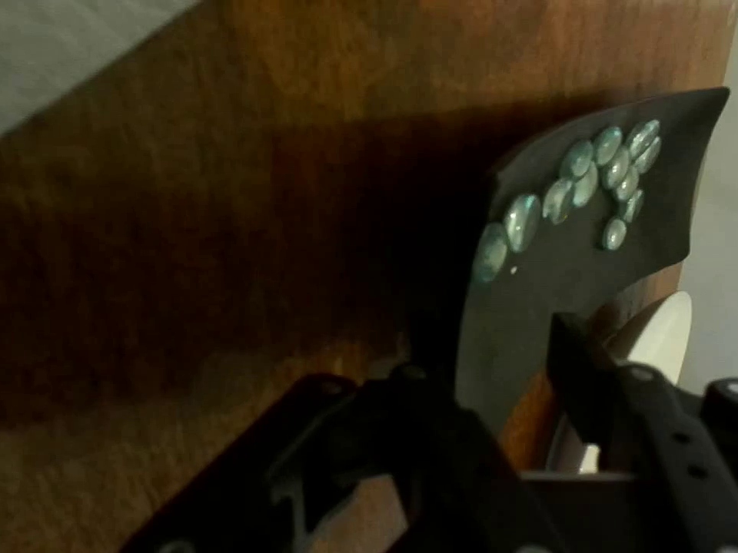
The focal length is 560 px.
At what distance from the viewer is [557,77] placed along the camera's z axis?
0.717 ft

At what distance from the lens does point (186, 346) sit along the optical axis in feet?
0.412

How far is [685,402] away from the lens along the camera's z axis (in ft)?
0.385

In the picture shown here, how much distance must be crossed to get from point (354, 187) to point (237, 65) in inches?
1.84

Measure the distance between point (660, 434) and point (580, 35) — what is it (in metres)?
0.180

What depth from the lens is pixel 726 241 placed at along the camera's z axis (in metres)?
1.733

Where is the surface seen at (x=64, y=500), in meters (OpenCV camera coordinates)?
(-0.061, 0.045, 0.115)

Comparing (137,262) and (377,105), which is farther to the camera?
(377,105)

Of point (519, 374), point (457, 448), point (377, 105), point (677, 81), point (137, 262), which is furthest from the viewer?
point (677, 81)

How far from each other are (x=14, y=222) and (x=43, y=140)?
1.4 cm

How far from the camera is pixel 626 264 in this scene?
0.278m

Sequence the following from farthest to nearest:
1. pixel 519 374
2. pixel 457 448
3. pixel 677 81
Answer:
pixel 677 81 > pixel 519 374 > pixel 457 448

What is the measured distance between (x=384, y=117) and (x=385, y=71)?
0.038 feet

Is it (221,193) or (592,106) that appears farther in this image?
(592,106)

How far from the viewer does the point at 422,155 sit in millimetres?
169

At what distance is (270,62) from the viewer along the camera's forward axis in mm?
120

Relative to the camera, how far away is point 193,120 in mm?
111

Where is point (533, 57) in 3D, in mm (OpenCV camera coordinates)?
(59, -78, 200)

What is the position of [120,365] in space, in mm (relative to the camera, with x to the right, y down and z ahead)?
(-50, 18, 115)

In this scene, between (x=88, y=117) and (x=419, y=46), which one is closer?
(x=88, y=117)

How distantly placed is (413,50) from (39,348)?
0.373 ft

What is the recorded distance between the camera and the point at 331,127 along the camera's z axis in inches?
5.46
